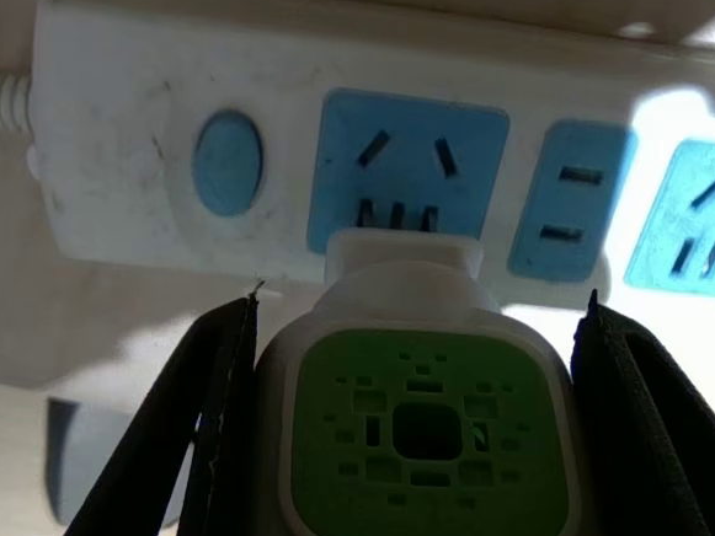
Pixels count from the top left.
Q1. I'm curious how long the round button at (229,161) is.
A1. approx. 2.0 cm

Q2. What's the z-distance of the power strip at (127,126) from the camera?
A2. approx. 14.4 cm

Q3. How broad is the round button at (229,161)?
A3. approx. 1.3 cm

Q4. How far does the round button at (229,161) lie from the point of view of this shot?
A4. approx. 14.4 cm

